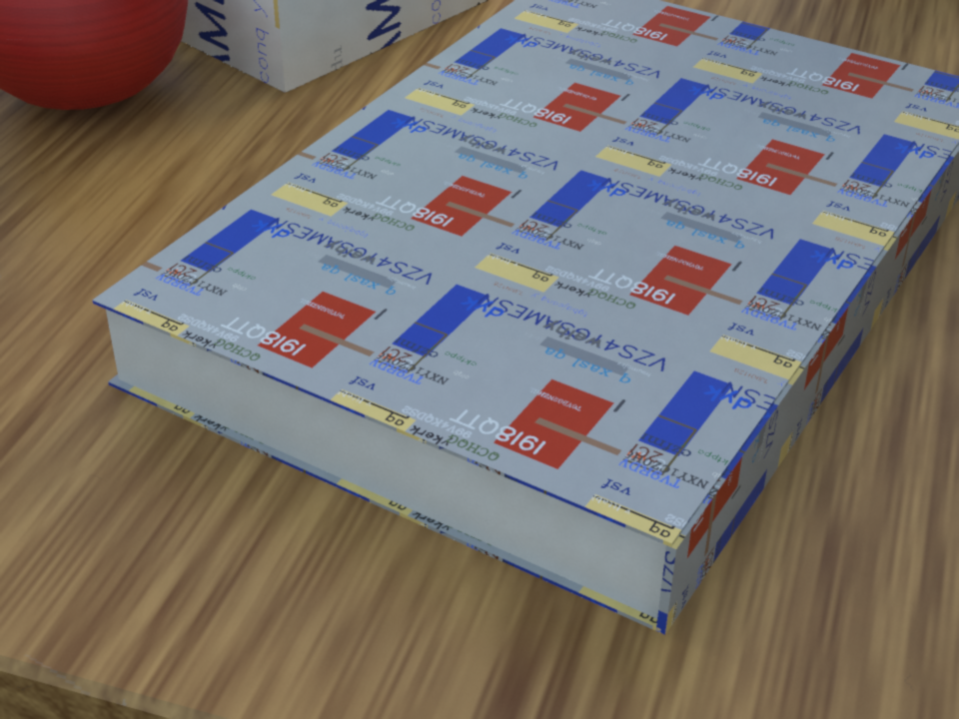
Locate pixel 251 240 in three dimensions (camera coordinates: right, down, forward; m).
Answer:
(-0.054, -0.028, 0.343)

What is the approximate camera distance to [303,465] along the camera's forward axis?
31.6cm

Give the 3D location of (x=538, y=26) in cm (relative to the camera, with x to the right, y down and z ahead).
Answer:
(1.8, -9.9, 43.4)

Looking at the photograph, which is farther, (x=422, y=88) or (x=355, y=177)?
(x=422, y=88)

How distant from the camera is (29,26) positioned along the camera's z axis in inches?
15.77

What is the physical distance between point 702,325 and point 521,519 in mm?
64

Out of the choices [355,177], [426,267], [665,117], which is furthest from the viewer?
[665,117]

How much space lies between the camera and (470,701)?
268mm

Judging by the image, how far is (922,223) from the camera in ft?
1.22

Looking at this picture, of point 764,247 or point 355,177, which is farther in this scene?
point 355,177

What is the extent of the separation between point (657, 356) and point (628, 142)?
0.09m

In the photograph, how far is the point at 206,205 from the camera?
0.40 meters

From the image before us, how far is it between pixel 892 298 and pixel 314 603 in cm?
17.1

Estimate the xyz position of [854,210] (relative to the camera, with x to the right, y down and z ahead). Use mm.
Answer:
(91, -36, 355)

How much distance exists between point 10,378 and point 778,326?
6.94 inches

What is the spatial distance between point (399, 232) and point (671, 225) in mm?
65

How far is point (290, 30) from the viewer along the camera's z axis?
44.0 cm

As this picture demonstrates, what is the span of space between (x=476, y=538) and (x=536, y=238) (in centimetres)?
8.1

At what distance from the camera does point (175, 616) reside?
0.28 metres

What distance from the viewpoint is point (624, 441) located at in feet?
0.94

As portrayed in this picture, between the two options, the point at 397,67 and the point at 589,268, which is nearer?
the point at 589,268

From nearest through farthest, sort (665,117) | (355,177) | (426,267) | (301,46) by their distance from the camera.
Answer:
(426,267)
(355,177)
(665,117)
(301,46)

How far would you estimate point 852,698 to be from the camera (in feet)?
0.88
